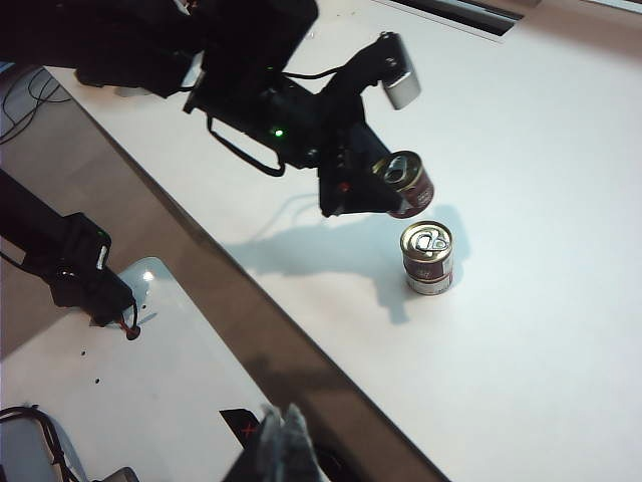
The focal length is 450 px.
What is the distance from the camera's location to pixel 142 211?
1957mm

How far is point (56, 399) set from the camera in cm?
56.5

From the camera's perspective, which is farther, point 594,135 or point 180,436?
point 594,135

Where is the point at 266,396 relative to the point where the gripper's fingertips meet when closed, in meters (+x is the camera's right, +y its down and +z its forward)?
(-0.059, 0.140, 0.421)

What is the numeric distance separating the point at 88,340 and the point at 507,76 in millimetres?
704

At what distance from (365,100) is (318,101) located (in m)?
0.394

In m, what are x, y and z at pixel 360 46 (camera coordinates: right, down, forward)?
(0.061, -0.349, 0.830)

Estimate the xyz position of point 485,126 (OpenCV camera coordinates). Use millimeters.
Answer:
(224, -161, 649)

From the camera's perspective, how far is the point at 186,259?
5.681 feet

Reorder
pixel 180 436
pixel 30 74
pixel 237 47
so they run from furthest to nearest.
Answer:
1. pixel 30 74
2. pixel 180 436
3. pixel 237 47

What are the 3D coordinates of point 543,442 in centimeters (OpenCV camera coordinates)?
(19.6, 18.4, 41.6)

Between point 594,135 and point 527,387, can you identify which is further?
point 594,135

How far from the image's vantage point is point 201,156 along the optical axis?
30.12 inches

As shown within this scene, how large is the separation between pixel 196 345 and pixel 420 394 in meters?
0.275

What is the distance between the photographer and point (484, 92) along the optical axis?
27.03 inches

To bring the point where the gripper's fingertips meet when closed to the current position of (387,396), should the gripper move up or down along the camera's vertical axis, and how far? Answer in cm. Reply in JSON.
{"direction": "down", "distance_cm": 12.4}

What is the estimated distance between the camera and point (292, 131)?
0.359 m

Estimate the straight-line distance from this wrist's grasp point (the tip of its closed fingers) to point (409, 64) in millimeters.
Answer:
286

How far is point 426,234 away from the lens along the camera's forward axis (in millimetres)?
484

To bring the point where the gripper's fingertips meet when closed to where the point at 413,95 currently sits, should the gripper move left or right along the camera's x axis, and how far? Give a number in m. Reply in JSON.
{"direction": "right", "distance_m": 0.072}

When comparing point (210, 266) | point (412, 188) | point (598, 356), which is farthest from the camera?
point (210, 266)

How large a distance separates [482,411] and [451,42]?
599 mm

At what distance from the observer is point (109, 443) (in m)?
0.516

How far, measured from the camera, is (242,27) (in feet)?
0.981

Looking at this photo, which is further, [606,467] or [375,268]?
[375,268]

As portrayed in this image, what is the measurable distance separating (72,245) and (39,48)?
0.267m

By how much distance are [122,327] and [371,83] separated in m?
0.458
